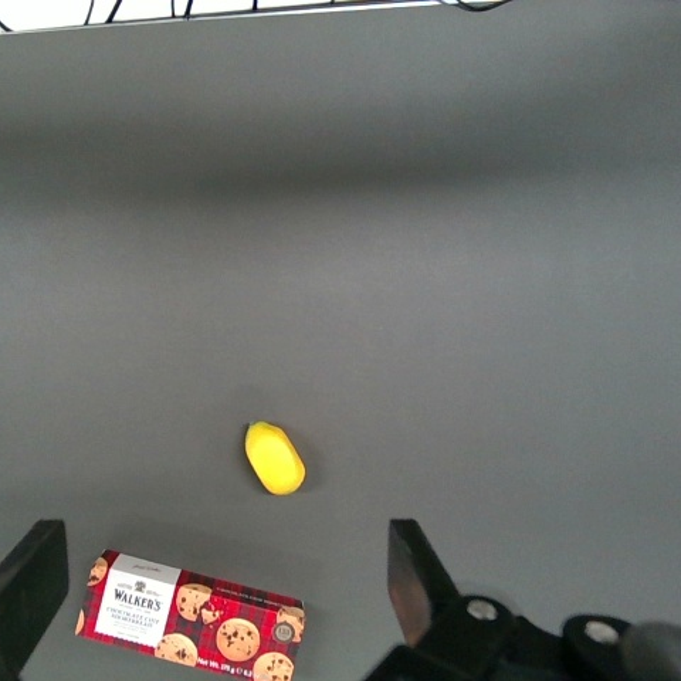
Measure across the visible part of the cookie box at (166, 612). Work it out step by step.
Real span ≈ 21.5 cm
Edges: (87, 592), (297, 647)
Span in the image = √((297 − 87)² + (647 − 592)²) = 217 px
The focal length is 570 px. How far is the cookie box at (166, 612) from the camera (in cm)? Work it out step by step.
Distance = focal length × real span ÷ span in the image = 570 × 21.5 ÷ 217 = 56.5 cm
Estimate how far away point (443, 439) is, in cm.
59.7
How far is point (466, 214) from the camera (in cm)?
59.0
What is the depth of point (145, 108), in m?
0.606
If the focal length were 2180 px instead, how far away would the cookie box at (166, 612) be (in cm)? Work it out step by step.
Distance = focal length × real span ÷ span in the image = 2180 × 21.5 ÷ 217 = 216.0 cm
